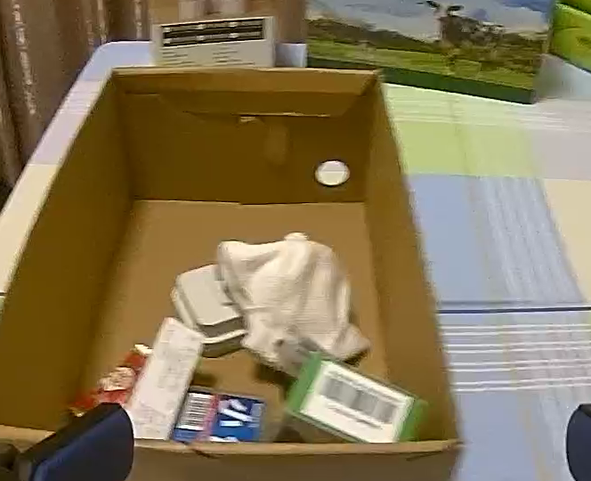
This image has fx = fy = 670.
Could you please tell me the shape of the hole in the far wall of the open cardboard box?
Round, slightly oval
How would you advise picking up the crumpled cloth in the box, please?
Pinch a raised fold and lift gently
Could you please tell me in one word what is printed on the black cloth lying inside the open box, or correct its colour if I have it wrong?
White
Which has the lower depth value, the green carton @ 357,399 or point 57,67?
the green carton @ 357,399
